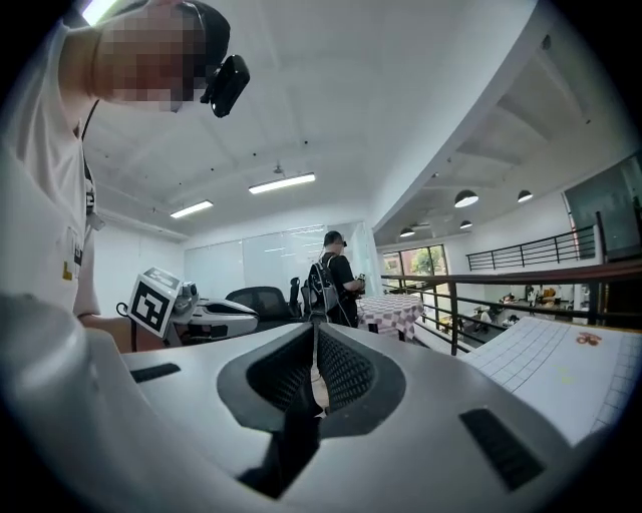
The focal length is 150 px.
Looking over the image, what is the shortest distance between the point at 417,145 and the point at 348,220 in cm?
220.1

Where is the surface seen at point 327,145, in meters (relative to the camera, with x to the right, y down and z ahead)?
(0.158, -1.986, 2.525)

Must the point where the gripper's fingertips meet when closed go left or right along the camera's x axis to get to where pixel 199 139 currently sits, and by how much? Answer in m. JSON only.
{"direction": "left", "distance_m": 2.073}

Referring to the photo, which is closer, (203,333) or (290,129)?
(203,333)

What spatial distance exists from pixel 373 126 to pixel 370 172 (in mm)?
933

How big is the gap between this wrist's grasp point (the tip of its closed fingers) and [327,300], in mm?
1211

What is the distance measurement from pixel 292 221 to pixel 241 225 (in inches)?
53.42

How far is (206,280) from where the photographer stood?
3484mm

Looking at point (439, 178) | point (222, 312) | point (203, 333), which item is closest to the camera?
point (203, 333)

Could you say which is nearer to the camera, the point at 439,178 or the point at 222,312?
the point at 222,312

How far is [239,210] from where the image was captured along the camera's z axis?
12.149ft

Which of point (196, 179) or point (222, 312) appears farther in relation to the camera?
point (196, 179)

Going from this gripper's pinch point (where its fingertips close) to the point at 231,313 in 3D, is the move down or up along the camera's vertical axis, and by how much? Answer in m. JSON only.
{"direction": "down", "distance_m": 0.058}

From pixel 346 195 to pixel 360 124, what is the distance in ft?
5.367

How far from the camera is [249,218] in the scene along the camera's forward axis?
11.890ft

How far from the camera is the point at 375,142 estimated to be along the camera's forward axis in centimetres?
223.4

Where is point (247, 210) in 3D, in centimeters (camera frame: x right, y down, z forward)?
(-187.4, -104.4, 367.3)

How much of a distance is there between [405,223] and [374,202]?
2540 mm

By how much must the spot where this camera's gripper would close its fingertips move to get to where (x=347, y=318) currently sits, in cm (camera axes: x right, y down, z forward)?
(25.6, 53.7, 114.2)

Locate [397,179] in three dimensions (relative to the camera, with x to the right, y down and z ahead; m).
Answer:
(1.114, -1.009, 1.896)

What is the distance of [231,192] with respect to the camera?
11.246 feet

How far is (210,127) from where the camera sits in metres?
1.722

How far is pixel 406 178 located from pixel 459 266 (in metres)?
5.634

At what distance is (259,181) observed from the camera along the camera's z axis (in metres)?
3.230

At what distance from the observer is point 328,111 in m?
1.867

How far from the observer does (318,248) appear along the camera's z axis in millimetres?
3400

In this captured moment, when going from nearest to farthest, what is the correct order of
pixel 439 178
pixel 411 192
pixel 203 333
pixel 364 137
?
pixel 203 333
pixel 411 192
pixel 364 137
pixel 439 178
